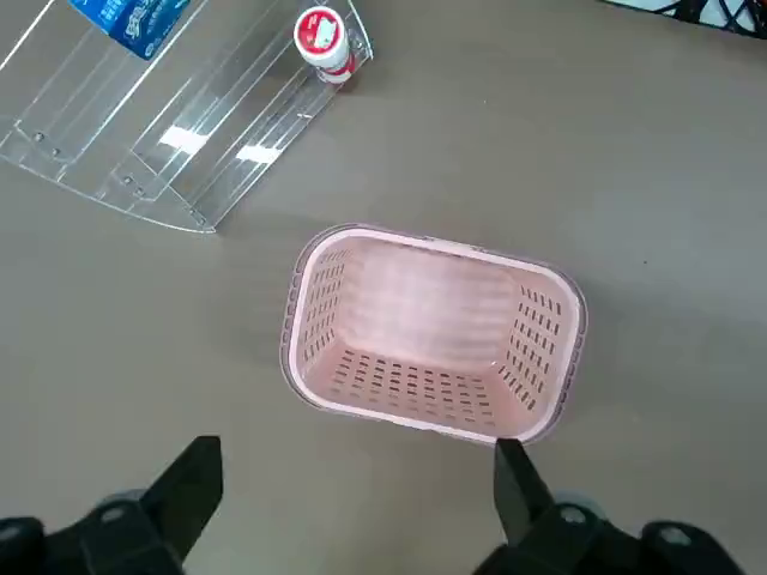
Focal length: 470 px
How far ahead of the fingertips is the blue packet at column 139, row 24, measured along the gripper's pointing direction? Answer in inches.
About 10.0in, forward only.

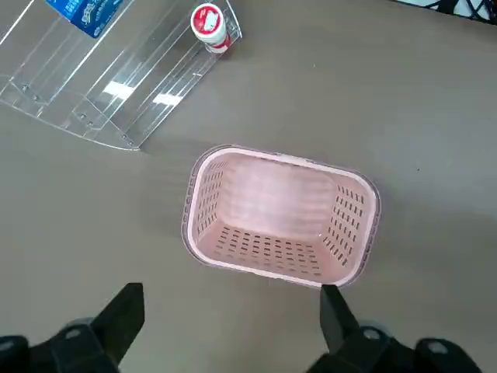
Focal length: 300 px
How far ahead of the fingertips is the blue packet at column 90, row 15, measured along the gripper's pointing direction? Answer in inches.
About 10.0in, forward only.

